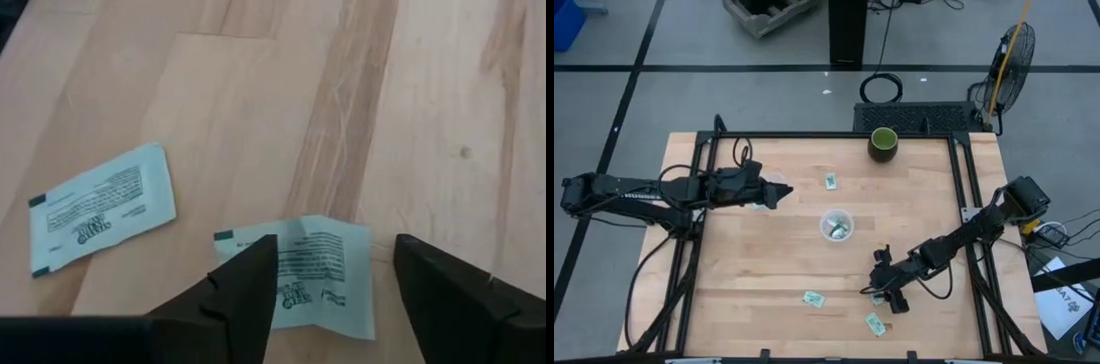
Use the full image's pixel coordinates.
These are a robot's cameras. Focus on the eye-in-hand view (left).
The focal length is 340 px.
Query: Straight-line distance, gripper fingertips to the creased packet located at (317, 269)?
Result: 10 millimetres away.
